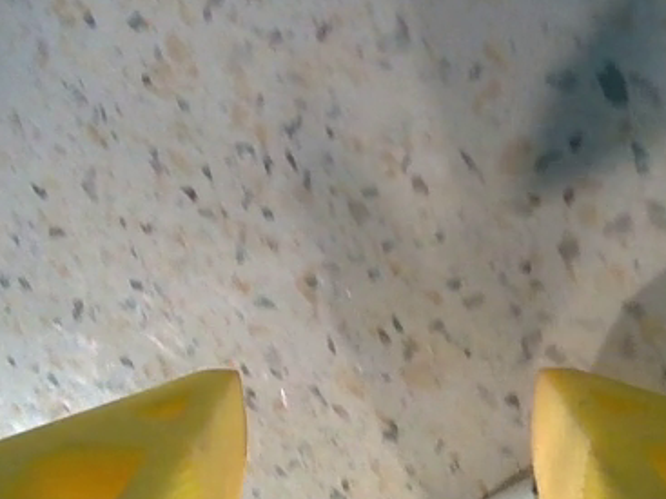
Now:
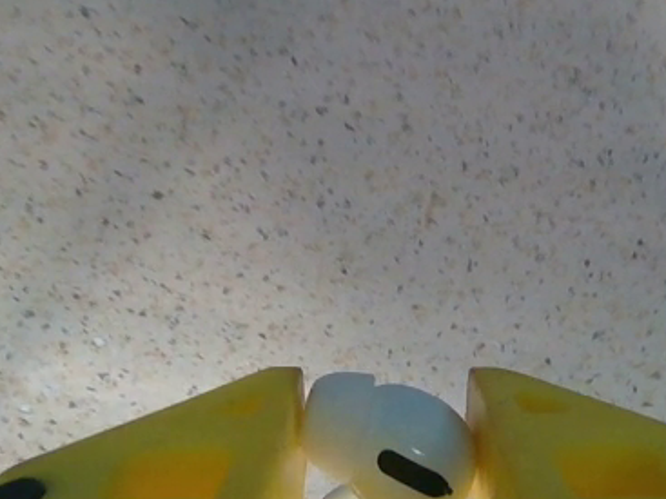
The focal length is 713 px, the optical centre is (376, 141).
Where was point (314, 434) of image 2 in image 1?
moved
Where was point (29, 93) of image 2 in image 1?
[393, 259]
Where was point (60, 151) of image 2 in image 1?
[443, 419]
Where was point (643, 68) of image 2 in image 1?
out of view
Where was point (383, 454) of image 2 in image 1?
moved
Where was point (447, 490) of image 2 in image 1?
moved
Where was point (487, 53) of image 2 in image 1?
out of view
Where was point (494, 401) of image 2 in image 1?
on the gripper
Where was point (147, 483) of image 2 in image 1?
on the gripper
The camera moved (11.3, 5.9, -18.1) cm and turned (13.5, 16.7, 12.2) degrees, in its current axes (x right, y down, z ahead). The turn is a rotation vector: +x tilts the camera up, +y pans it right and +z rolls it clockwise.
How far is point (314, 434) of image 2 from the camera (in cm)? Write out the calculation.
In image 1: it moved, so can't triangulate
Depth ≈ 8.8 cm
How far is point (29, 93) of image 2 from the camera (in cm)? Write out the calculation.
In image 1: (393, 259)
Lens distortion: small
Without the rotation = (393, 259) rotated by (-13.5, -16.7, -12.2) degrees = (222, 466)
Parallax in y = 466 - 93 = 373 px
Pixels from centre = 466 - 141 = 325 px
Depth = (focal length * move down - pixels from centre * move ahead) / parallax = (713 * 5.9 - 325 * (-18.1)) / 373 = (4206.7 - (-5882.5)) / 373 = 10089.2 / 373 = 27.0 cm
